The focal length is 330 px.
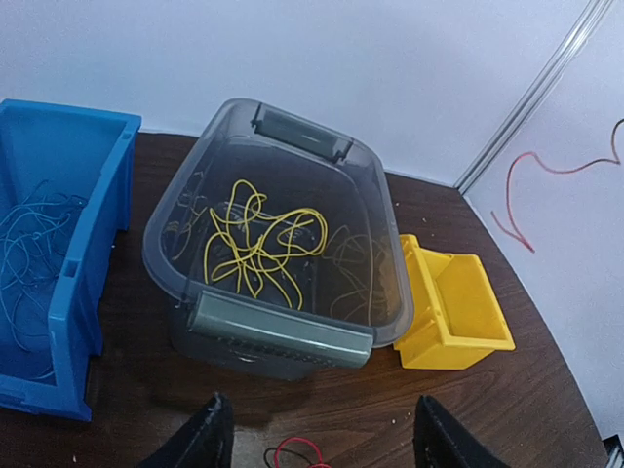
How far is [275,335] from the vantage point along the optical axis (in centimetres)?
15.0

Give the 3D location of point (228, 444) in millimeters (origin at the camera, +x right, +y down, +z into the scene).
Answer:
(-28, 62, 86)

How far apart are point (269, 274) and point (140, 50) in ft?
1.160

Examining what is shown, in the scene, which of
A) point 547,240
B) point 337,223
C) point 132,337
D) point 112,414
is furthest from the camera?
point 547,240

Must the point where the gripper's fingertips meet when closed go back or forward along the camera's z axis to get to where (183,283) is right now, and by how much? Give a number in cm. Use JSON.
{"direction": "forward", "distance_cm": 5.7}

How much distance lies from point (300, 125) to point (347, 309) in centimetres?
19.5

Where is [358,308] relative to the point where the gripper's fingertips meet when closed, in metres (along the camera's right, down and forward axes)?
(0.029, -0.002, 0.160)

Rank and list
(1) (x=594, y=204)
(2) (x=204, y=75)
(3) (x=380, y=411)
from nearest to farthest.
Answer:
(3) (x=380, y=411) < (2) (x=204, y=75) < (1) (x=594, y=204)

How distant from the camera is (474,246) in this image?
0.597m

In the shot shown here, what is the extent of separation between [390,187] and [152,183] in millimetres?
413

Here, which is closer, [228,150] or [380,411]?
[380,411]

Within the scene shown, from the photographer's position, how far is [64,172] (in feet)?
0.837

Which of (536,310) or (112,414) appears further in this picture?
(536,310)

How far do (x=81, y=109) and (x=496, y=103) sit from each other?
74.7 cm

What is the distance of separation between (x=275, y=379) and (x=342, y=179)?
22.2 cm

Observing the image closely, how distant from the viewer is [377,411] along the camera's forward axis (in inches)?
11.34

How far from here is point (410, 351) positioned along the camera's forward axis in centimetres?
32.4

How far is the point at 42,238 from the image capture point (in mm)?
244

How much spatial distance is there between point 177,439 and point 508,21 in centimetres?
72.4

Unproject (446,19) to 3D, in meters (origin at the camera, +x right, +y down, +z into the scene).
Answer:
(0.212, -0.376, 0.437)

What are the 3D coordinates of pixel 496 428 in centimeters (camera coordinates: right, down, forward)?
(22.0, 23.0, 32.5)

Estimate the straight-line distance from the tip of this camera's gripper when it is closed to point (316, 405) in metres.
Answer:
0.199

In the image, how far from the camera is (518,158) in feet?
2.172

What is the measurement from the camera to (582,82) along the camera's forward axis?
500 mm

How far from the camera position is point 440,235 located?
562 mm

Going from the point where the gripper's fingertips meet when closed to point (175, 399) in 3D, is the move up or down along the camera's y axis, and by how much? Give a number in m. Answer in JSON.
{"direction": "down", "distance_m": 0.070}

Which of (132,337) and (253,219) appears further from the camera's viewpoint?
(253,219)
